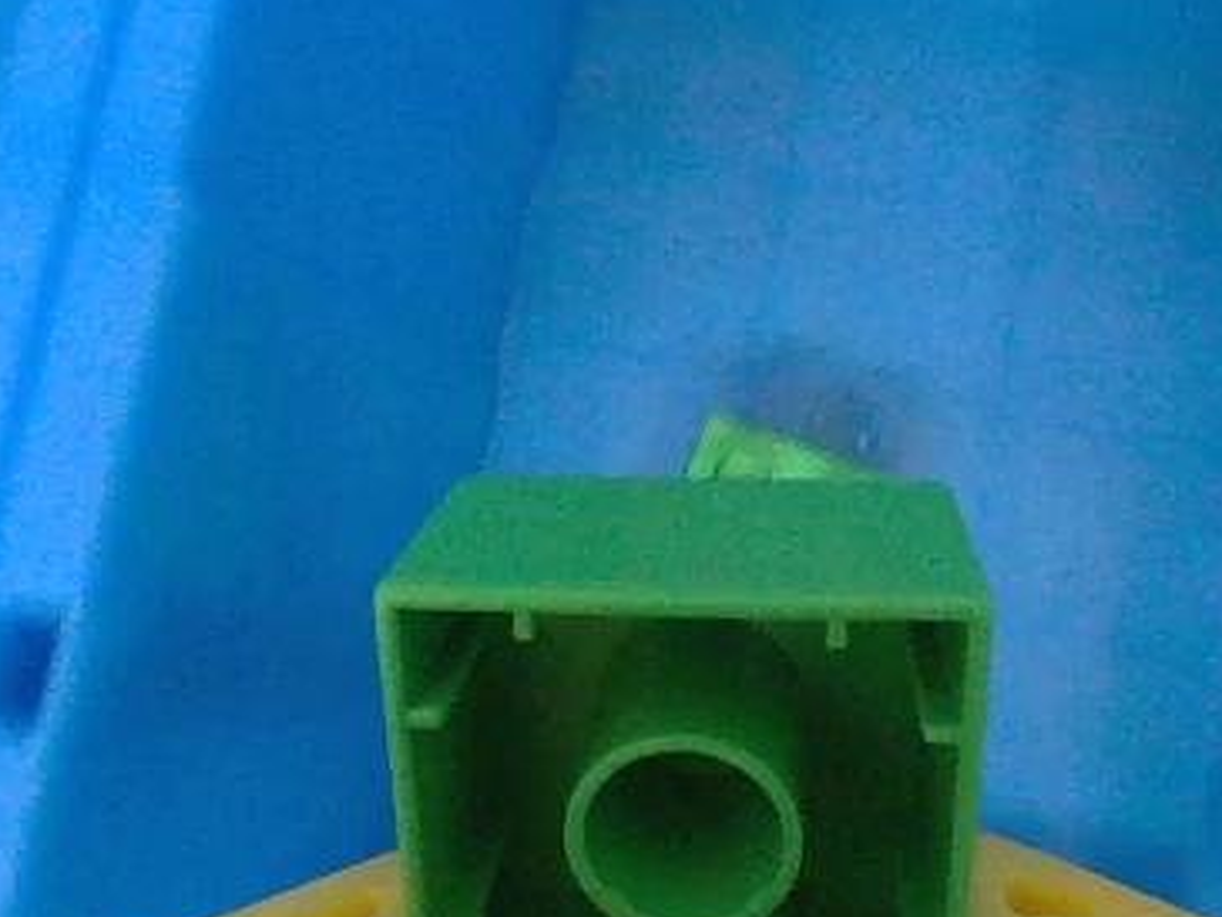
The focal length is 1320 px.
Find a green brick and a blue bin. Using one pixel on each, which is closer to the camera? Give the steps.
Green brick: at (689, 703), depth ≈ 6.9 cm
Blue bin: at (1122, 75), depth ≈ 22.1 cm
Depths: 6.9 < 22.1
Closer to the camera: green brick
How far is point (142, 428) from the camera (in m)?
0.123
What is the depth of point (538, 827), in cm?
8.0
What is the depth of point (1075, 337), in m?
0.216
